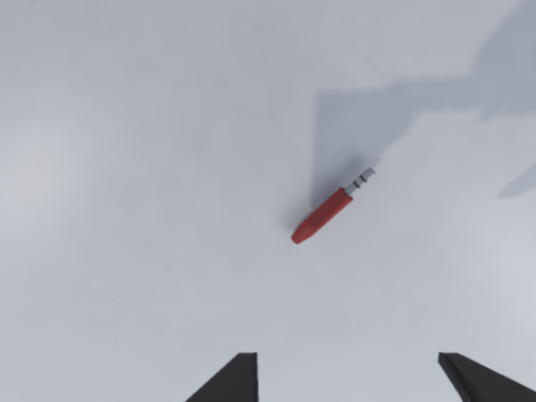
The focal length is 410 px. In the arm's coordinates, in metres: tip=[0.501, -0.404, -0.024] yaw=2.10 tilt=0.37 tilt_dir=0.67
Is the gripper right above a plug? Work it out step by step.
Plug: at (329, 208)
Spot straight below the gripper: (321, 256)
Error right in the image: about -0.001 m
Error up in the image: about 0.033 m
Image right, in the arm's axes = (cos(yaw), sin(yaw)) = (cos(2.10), sin(2.10)) = (-0.505, 0.863)
Image up, in the arm's axes = (-sin(yaw), cos(yaw)) = (-0.863, -0.505)
Move = error right * image right + error up * image up = -0.001 * (-0.505, 0.863) + 0.033 * (-0.863, -0.505) = (-0.028, -0.018) m
Target = tip + move = (0.501, -0.404) + (-0.028, -0.018) = (0.473, -0.422) m
Distance to move = sqrt((-0.028)^2 + (-0.018)^2) = 0.033 m
Lined up (within 0.02 m)? 0.033 >= 0.02, so no
